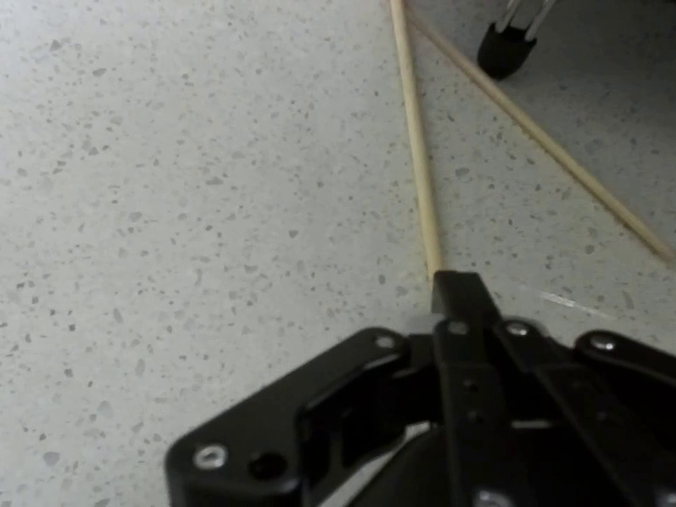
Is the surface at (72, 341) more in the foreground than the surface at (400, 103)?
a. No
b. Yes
b
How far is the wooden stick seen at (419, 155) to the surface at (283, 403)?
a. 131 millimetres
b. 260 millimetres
a
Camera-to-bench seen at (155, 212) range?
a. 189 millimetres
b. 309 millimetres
a
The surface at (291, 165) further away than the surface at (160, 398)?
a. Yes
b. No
a
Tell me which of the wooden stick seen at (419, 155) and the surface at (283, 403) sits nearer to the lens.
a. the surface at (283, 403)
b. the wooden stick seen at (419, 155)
a
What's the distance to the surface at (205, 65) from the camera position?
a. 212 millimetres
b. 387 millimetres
a
